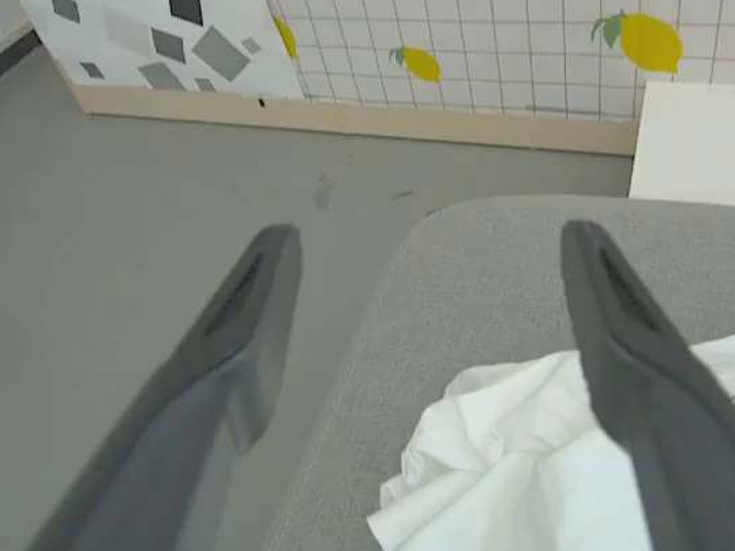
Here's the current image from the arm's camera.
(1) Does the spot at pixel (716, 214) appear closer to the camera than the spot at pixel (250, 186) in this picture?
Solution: Yes.
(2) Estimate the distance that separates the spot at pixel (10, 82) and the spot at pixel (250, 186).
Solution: Around 90.5 centimetres.
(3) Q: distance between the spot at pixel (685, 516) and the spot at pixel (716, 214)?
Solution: The distance is about 43.9 centimetres.
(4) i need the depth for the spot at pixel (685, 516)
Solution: About 6.8 centimetres from the camera.
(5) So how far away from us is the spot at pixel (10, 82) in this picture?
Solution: Roughly 166.8 centimetres from the viewpoint.
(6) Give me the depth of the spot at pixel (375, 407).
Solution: It's 42.2 centimetres away.
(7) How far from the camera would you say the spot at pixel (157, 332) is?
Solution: Around 101.3 centimetres.
